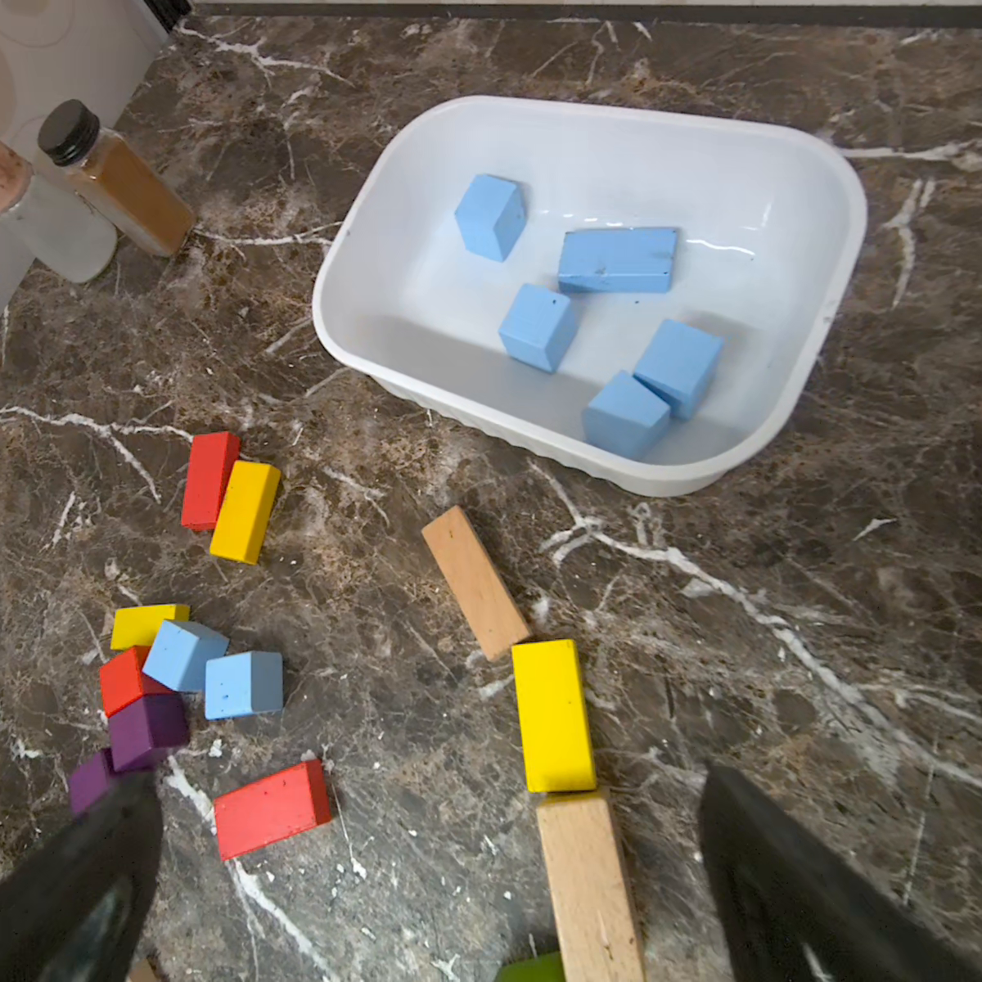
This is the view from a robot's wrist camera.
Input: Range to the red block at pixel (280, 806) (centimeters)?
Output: 28.6 centimeters
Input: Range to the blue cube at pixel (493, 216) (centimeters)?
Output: 32.5 centimeters
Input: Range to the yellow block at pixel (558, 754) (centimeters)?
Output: 24.8 centimeters
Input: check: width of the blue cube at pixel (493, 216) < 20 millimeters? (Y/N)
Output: N
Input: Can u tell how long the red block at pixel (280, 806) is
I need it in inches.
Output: 2.5 inches
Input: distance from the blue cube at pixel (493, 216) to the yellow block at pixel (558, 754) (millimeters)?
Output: 273 millimeters
